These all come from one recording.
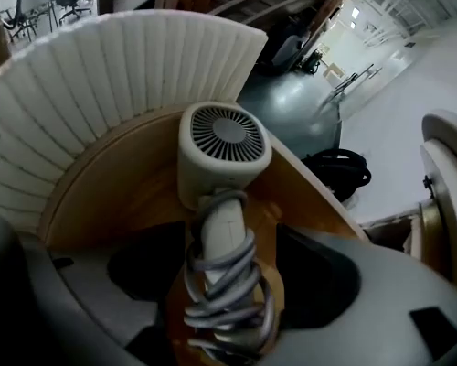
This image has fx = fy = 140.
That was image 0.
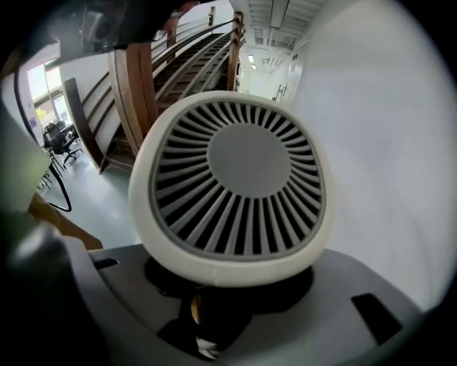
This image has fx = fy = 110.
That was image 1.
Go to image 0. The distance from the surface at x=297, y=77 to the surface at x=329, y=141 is 134 centimeters.
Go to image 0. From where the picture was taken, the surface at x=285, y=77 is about 164 centimeters away.
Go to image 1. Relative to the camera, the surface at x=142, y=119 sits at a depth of 42 centimeters.
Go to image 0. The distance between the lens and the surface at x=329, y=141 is 141 centimeters.
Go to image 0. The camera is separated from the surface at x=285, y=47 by 103 centimeters.
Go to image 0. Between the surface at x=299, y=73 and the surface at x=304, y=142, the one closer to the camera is the surface at x=304, y=142.
